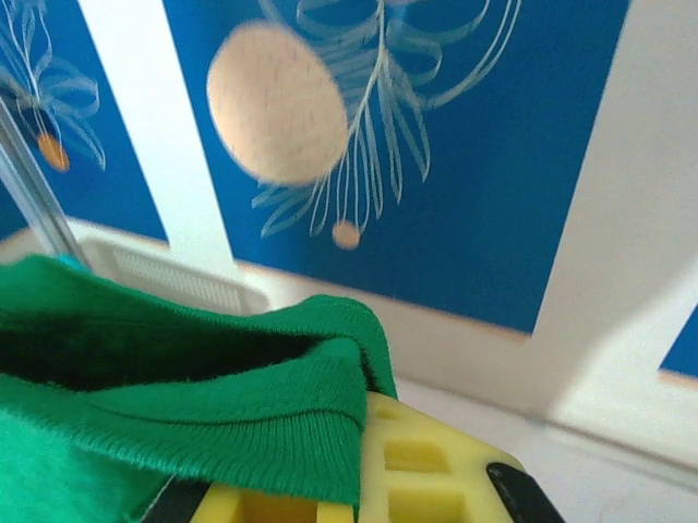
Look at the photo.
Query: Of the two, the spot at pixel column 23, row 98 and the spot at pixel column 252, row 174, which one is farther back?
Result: the spot at pixel column 23, row 98
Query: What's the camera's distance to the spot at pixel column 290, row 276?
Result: 59.6cm
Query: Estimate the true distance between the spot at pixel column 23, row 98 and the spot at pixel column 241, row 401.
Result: 75.1cm
